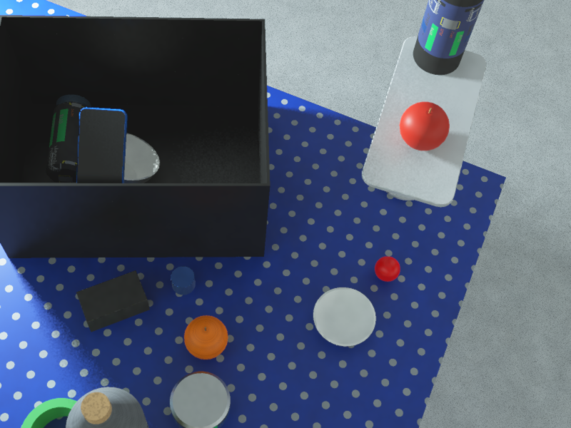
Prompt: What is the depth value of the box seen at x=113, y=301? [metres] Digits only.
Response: 1.18

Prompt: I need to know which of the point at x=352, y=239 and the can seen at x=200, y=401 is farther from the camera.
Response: point at x=352, y=239

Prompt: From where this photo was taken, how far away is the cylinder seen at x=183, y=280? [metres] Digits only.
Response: 1.22

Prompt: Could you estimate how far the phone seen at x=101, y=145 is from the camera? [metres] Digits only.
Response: 1.23

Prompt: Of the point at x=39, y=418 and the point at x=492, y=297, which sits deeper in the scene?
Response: point at x=492, y=297

